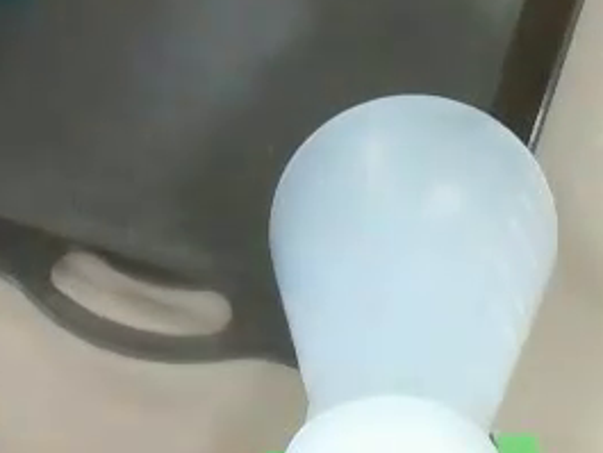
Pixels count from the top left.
**Find the depth of the spot at pixel (19, 388). (in millimeters) Digits only.**
403

**What is the distance between the spot at pixel (533, 192) and the spot at pixel (19, 388), measured point to point? (in millimeters) Digits only.**
291

**How far is it from the flask at (410, 299) over to the spot at pixel (71, 158)? (in millimeters) Digits only.**
243

